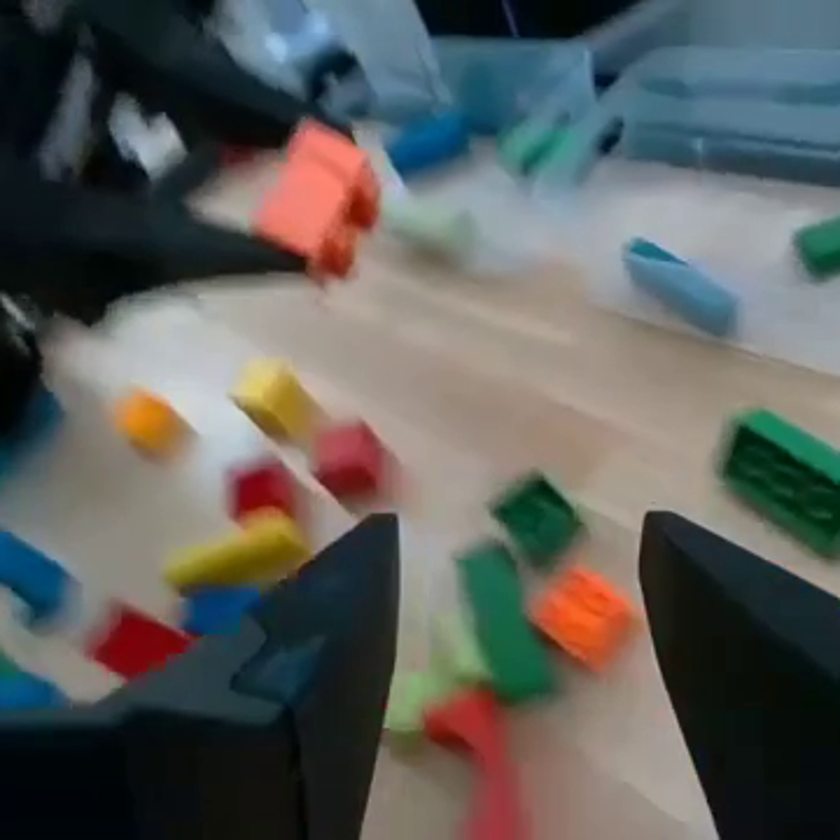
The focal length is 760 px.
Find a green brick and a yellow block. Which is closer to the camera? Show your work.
Green brick: pixel (787, 474), depth: about 32.0 cm
Yellow block: pixel (255, 558), depth: about 41.5 cm
Depths: 32.0 < 41.5
Closer to the camera: green brick
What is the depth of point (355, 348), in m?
0.518
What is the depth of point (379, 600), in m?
0.085
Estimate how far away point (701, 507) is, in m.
0.352
